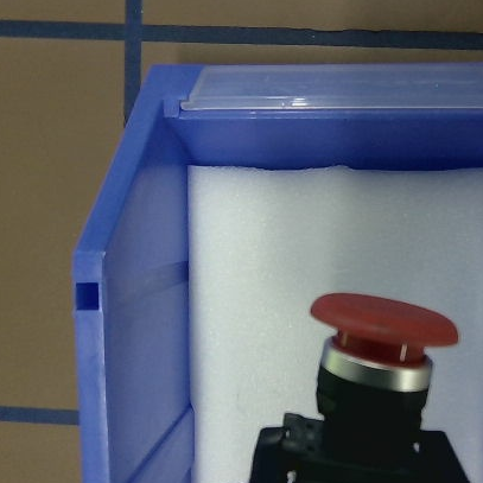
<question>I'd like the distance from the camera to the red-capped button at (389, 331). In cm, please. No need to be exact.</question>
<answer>15 cm.</answer>
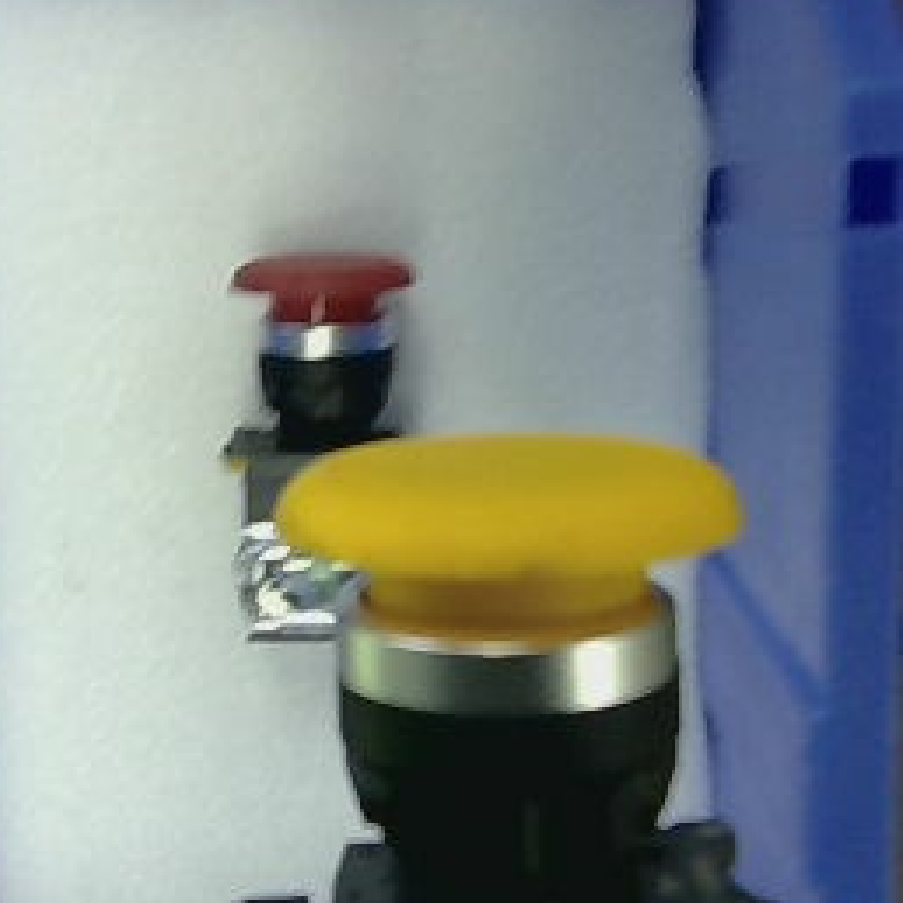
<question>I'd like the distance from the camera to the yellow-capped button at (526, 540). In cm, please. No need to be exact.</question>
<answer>13 cm.</answer>
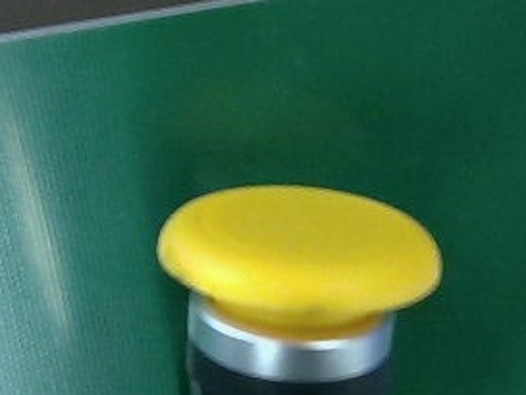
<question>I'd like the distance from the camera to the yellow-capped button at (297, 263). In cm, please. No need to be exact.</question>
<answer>13 cm.</answer>
